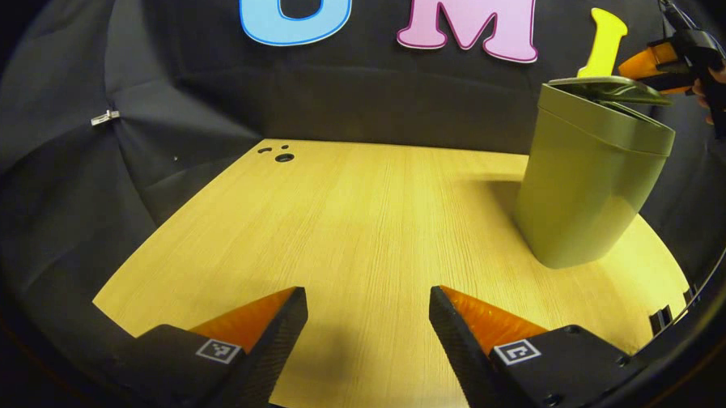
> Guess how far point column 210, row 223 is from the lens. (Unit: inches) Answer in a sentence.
By my estimate, point column 210, row 223 is 17.1 in from the camera.
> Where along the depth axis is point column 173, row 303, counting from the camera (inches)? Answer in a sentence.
Along the camera's viewing axis, point column 173, row 303 is 10.8 in out.
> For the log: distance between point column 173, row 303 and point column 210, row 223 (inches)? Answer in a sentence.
A straight line from point column 173, row 303 to point column 210, row 223 would be 8.0 in long.
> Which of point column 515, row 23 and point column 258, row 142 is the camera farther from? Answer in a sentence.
Ranking point column 515, row 23 and point column 258, row 142 by depth, the farther comes out as point column 258, row 142.
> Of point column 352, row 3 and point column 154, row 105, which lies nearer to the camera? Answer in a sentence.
Point column 352, row 3 and point column 154, row 105 differ in depth, and the closer of them is point column 352, row 3.
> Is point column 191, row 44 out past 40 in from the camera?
No
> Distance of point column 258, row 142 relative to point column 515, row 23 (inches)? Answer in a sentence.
The actual distance between point column 515, row 23 and point column 258, row 142 is close to 32.5 in.
